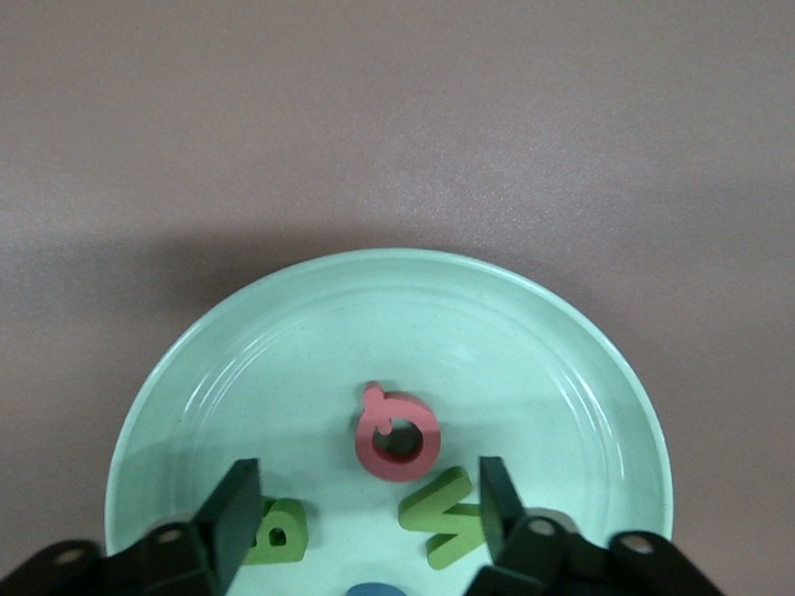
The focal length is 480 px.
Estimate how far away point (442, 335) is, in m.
0.179
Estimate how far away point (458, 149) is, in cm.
17.6
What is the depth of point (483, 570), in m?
0.089
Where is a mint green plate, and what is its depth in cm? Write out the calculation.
Pixel: (523, 381)
Endpoints: (126, 422), (657, 422)
Size in the image = 657 - 126 = 531 px
Actual size ≈ 18.3 cm
Depth = focal length * actual size / size in the image = 480 * 18.3 / 531 = 16.5 cm
